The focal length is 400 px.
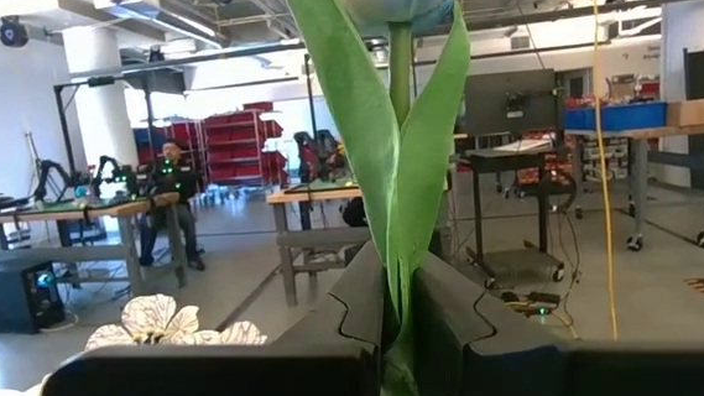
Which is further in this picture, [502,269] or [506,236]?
[506,236]

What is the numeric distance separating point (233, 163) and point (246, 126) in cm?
49.1

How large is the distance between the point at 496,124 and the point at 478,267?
3.564 feet

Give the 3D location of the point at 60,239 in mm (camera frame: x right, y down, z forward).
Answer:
(-2321, 330, 3229)

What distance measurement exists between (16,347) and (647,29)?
23.787ft

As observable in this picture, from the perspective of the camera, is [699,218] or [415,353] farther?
[699,218]

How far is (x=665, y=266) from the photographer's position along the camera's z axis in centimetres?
278.0

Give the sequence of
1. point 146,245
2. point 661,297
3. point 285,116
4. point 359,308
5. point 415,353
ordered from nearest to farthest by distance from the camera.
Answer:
point 359,308 → point 415,353 → point 661,297 → point 146,245 → point 285,116

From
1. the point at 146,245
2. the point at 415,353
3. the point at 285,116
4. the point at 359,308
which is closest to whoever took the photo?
the point at 359,308

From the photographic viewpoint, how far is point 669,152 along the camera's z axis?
3442mm

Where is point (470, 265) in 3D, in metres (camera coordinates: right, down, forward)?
(0.930, 0.526, 3.123)

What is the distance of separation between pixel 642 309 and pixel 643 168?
1407 millimetres

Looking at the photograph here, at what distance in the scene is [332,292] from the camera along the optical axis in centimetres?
7.6

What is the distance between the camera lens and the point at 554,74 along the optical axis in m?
2.76

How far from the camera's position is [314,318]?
6.6 centimetres

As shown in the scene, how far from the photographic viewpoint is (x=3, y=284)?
2790 mm

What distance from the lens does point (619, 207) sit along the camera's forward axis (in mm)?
4184

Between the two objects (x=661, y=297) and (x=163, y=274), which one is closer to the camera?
(x=661, y=297)

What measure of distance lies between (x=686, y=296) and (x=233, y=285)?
3175 millimetres

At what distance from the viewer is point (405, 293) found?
0.278 feet

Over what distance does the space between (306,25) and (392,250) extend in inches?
1.99

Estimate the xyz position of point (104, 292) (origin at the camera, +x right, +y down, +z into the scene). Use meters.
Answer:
(-2.059, 0.788, 3.380)

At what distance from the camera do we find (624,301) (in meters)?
2.41
